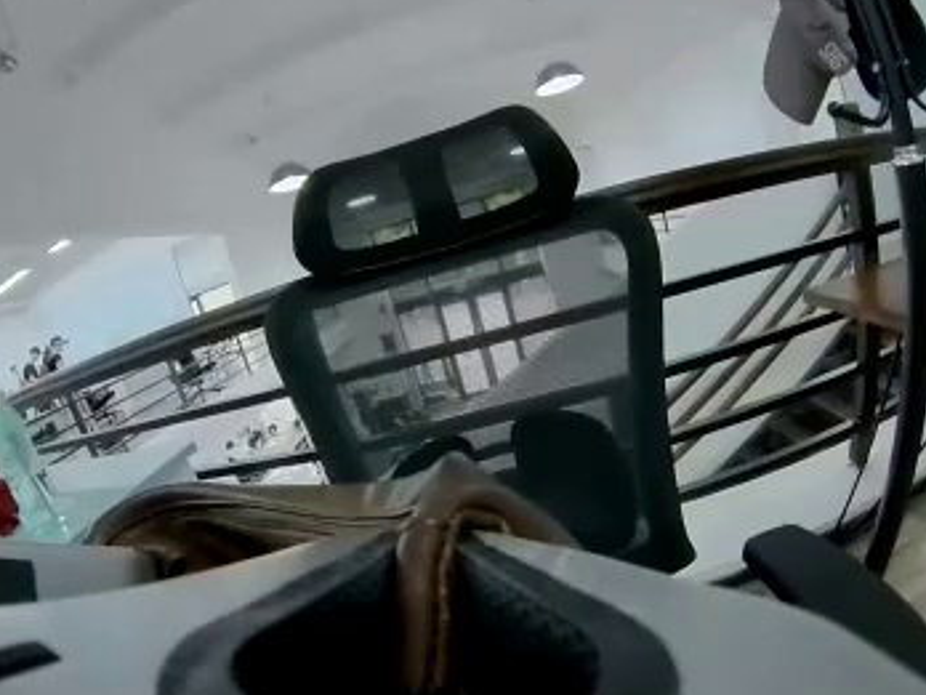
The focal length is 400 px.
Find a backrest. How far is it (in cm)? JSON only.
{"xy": [482, 310], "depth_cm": 49.2}
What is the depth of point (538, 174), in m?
0.451
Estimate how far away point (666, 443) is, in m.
0.443
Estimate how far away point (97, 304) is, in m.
4.893
